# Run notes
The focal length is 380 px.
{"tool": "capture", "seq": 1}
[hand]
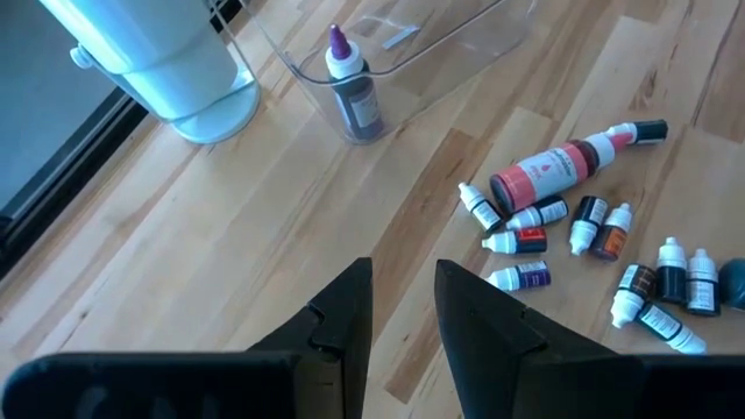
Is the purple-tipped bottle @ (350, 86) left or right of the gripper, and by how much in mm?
31 mm to the left
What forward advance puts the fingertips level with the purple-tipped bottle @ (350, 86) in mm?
226 mm
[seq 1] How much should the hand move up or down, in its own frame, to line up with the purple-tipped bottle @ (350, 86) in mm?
47 mm up
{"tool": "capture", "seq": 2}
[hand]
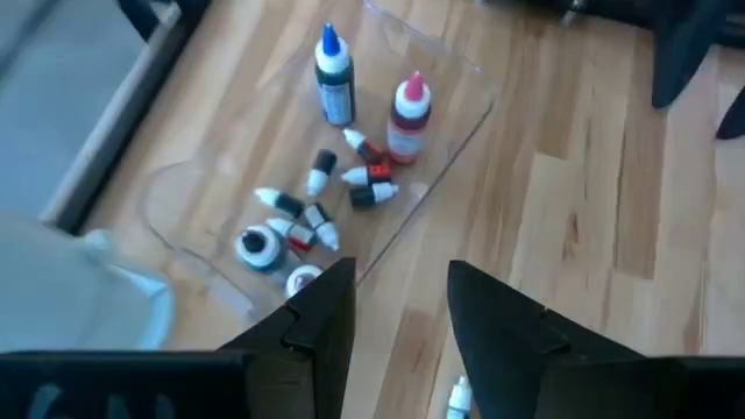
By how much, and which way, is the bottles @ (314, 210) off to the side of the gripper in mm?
69 mm to the left
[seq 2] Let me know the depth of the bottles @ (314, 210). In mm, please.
359 mm
